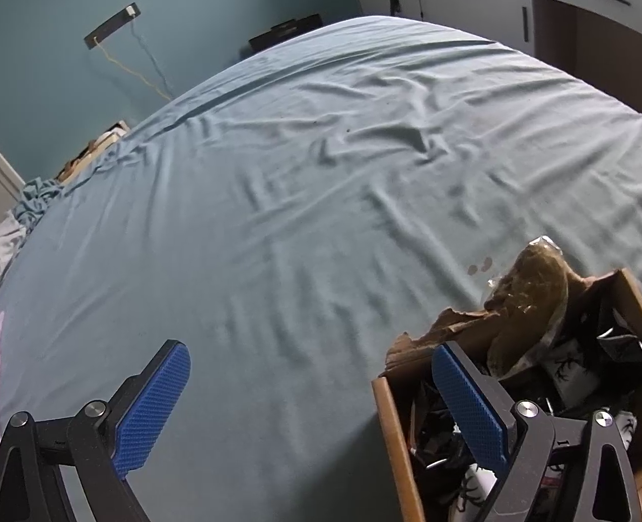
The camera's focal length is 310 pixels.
The spot at (77,227) — depth? A rough figure will do. Answer: 52 centimeters
The spot at (165,491) — depth? A rough figure will do. Answer: 19 centimeters
The spot at (473,147) — depth? A rough figure will do. Answer: 31 centimeters
The spot at (366,487) — depth? A rough figure will do. Answer: 17 centimeters
